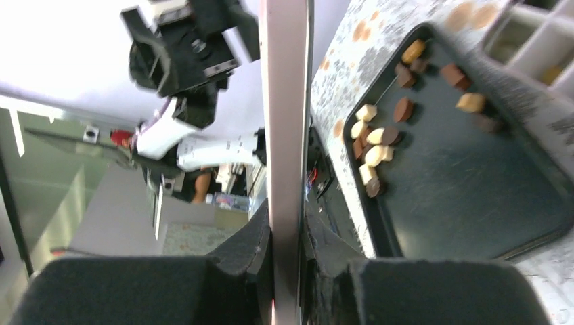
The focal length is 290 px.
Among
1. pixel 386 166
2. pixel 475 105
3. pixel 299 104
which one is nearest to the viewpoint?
pixel 299 104

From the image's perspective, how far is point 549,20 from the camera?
0.24m

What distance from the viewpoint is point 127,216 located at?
8.123 ft

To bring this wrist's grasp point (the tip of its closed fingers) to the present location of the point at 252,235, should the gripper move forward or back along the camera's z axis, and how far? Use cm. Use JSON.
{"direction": "back", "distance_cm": 5.9}

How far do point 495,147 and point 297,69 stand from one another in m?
0.32

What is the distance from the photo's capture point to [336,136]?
0.65 meters

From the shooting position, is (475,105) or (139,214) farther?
(139,214)

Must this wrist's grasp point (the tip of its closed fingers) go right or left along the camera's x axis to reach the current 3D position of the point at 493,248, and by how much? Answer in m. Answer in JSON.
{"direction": "right", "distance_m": 0.207}

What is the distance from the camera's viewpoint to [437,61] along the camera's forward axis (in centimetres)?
41.2

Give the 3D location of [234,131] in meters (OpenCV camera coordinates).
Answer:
(-0.188, -0.116, 0.997)

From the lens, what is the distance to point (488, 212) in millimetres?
306

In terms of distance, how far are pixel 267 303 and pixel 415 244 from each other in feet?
1.15

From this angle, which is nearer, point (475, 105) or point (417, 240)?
point (475, 105)

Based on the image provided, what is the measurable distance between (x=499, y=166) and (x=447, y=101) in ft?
0.38

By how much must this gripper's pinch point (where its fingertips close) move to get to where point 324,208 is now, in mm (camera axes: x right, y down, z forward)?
(75, 72, 480)

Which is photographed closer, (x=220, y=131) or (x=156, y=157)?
(x=156, y=157)

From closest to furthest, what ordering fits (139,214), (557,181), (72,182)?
(557,181) < (139,214) < (72,182)

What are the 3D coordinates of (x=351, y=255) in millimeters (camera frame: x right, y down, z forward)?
(16, 23, 74)

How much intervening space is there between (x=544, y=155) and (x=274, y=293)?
0.29m

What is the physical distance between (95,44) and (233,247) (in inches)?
34.69

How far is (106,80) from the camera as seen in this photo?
0.81 metres

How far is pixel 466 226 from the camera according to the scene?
12.79 inches

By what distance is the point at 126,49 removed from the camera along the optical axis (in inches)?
29.74

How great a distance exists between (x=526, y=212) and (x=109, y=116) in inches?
39.38

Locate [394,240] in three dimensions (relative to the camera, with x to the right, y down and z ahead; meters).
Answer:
(0.151, 0.107, 0.422)

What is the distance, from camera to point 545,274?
0.25m

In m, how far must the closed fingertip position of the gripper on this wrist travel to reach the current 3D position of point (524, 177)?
0.26
